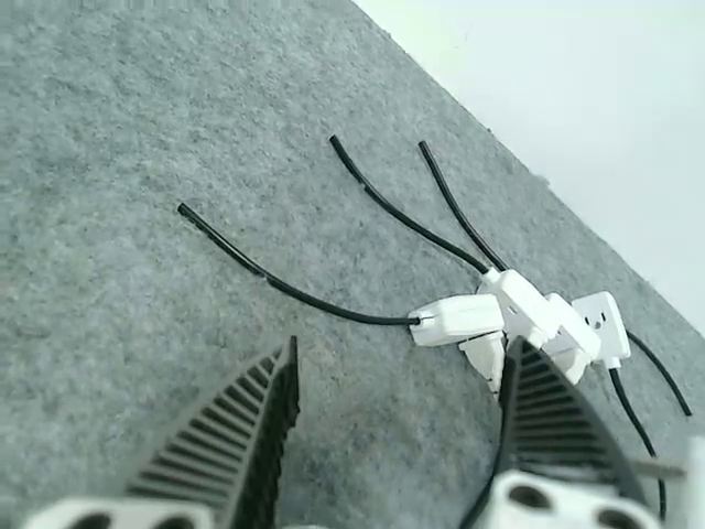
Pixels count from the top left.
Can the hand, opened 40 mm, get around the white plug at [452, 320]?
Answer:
yes
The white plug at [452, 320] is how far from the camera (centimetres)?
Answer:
25.3 cm.
